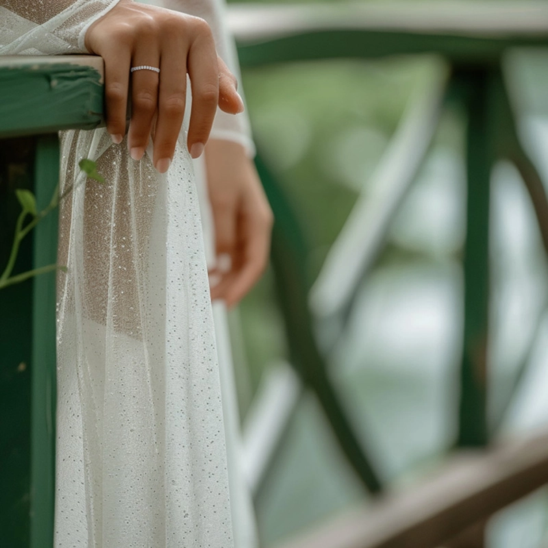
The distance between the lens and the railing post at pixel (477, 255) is 5.9 ft.
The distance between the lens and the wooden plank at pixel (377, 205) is 5.7 ft.
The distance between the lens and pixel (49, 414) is 2.9 ft.
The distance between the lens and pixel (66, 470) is 2.9 ft.
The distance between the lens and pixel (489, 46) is 5.5 ft.
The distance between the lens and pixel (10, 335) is 2.8 ft.
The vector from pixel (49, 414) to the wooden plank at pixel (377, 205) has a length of 3.1 ft.
